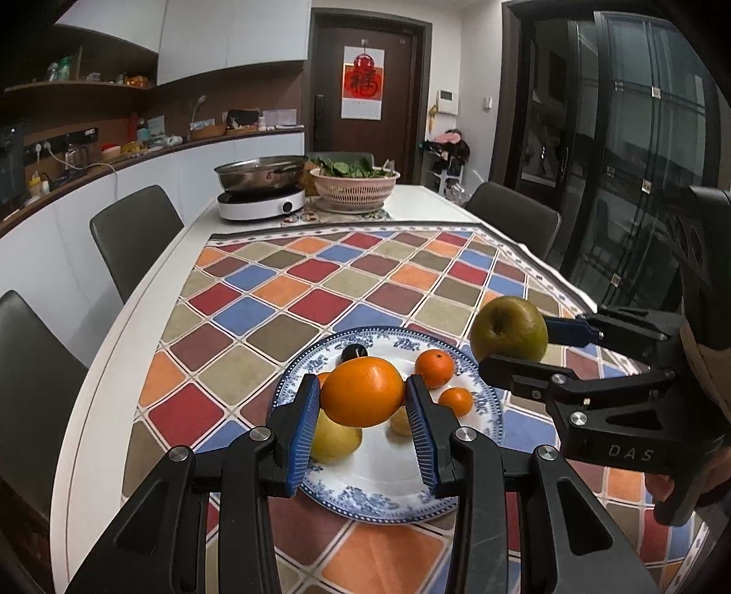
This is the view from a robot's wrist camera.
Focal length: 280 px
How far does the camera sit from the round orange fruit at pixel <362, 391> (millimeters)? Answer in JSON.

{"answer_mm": 104}

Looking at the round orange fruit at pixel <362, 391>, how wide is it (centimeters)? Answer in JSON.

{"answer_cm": 3.1}

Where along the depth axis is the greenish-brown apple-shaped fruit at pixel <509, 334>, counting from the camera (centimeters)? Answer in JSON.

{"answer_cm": 13.5}

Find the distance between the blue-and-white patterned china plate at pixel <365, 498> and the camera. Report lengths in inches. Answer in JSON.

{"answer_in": 7.0}

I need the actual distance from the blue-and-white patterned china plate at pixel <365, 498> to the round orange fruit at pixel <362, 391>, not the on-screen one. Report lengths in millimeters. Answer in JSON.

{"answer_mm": 133}

